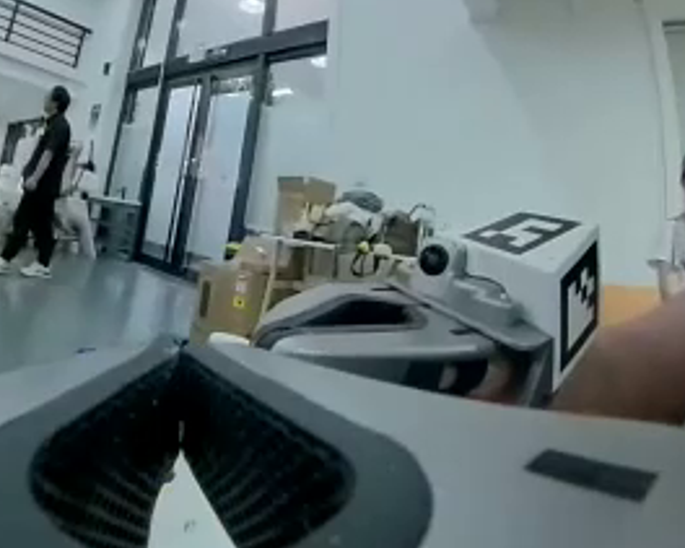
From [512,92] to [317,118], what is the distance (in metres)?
1.578

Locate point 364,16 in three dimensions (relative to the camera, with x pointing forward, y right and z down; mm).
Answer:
(2690, 303, -1896)

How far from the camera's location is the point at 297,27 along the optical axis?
3.195 metres

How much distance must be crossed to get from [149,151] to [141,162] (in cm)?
18.6

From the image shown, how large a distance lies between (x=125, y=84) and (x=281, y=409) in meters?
5.593

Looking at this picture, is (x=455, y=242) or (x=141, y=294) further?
(x=141, y=294)

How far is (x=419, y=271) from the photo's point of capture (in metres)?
0.264

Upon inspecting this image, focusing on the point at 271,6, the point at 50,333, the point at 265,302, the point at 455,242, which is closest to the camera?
the point at 455,242

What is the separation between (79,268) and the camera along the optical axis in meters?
3.121

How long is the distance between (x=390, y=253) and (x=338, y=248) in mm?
274

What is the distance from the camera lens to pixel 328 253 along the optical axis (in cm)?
252.2

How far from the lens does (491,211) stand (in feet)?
8.159

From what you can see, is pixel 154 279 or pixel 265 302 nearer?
pixel 265 302

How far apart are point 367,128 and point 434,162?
1.771 ft

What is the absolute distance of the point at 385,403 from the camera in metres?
0.099

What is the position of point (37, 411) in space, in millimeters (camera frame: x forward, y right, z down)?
(68, -60, 34)

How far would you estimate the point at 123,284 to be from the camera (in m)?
3.137

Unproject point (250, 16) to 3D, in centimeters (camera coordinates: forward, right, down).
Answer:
(346.7, -79.2, -265.4)

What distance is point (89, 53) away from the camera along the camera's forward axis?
4.162 metres

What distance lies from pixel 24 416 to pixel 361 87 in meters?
3.036

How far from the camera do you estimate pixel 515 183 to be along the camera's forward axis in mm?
2419

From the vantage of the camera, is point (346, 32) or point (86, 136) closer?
point (346, 32)

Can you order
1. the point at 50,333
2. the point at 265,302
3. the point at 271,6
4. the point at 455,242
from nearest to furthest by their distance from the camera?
the point at 455,242 → the point at 50,333 → the point at 265,302 → the point at 271,6
